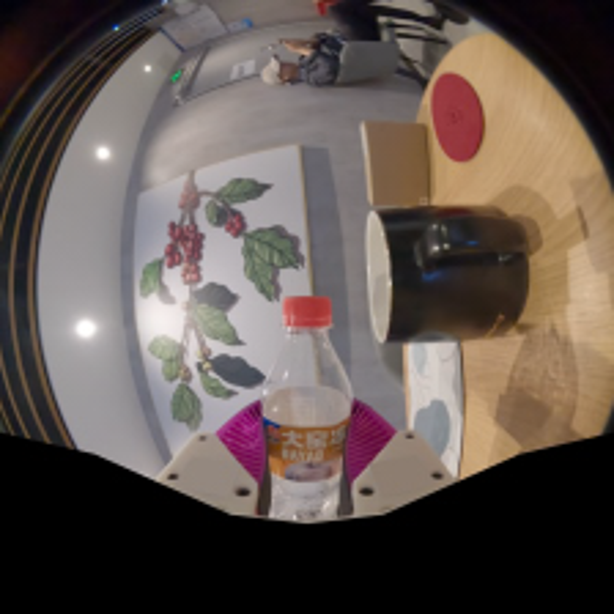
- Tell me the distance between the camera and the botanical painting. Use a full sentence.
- The photo places the botanical painting at a depth of 47.7 inches.
